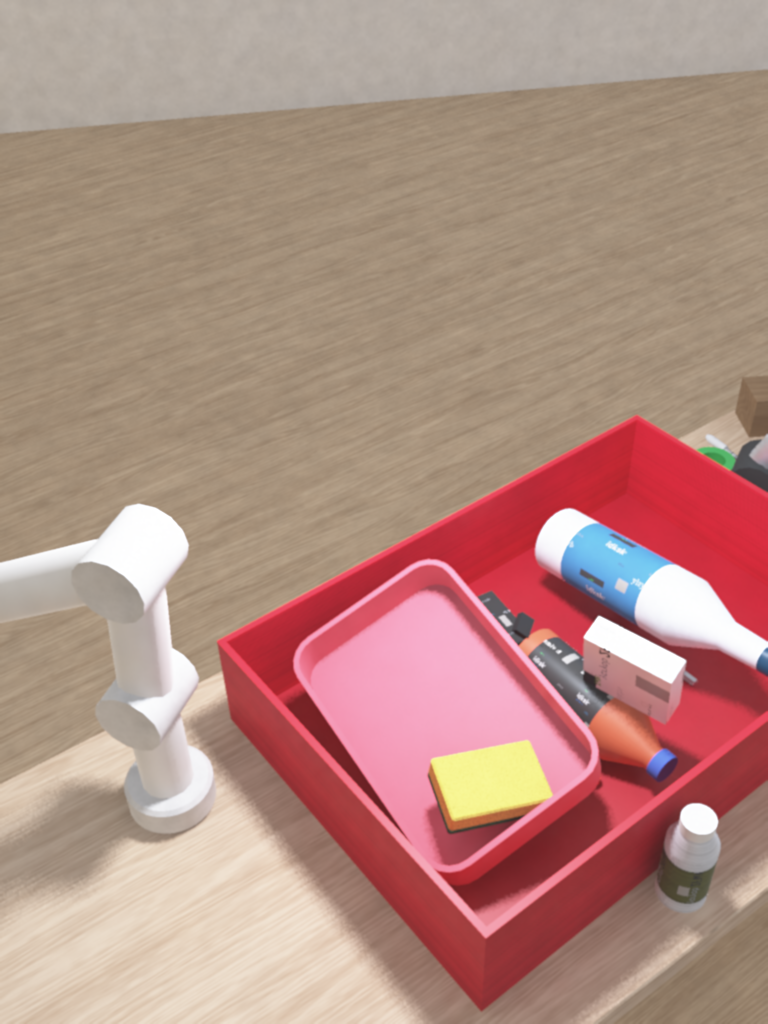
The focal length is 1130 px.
Operator: Length of the straight line joining the bottle near [599, 708] and the box near [633, 670]? Reply in plain English.
Robot: It's about 0.08 m.
Operator: How far from the camera would you say the bottle near [599, 708] is? Reply in plain English.
Robot: About 1.10 m.
Operator: Between the surface at [351, 266] and the tray near [441, 700], which is nearer the lens? Reply in plain English.
Robot: the tray near [441, 700]
